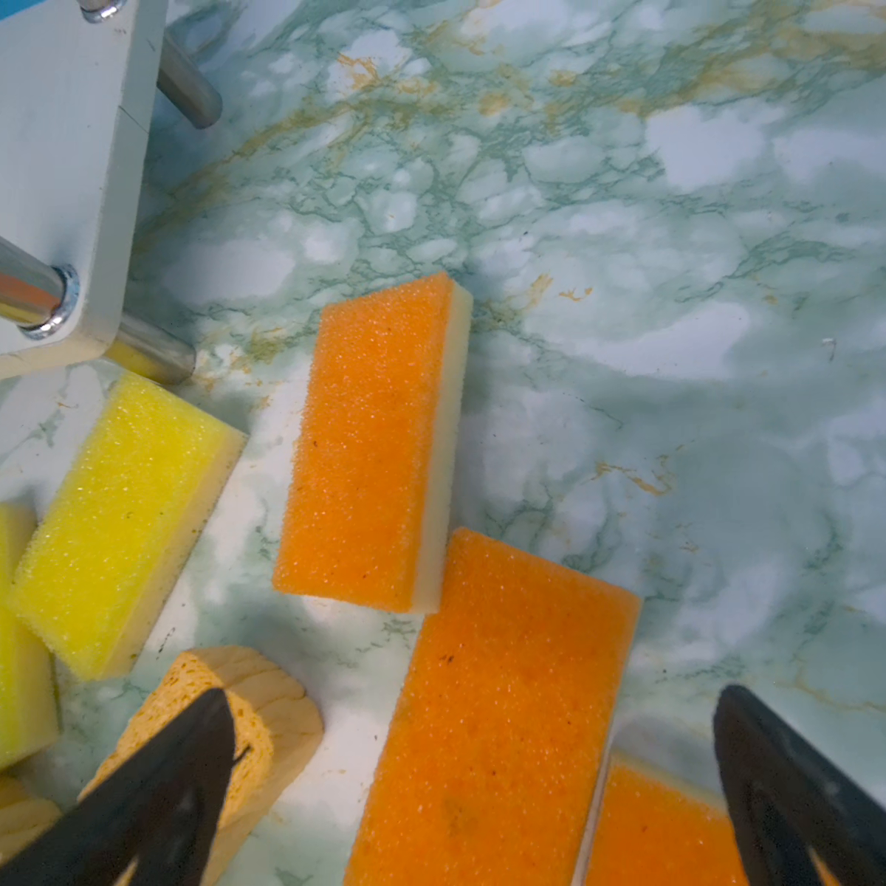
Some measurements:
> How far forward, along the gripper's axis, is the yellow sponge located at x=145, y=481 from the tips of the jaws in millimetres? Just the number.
130
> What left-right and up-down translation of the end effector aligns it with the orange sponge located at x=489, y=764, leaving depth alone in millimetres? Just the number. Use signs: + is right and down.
7, 72
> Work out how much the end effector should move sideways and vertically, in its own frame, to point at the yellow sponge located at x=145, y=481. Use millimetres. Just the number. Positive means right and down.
-146, 34
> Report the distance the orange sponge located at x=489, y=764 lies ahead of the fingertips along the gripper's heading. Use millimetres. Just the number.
34
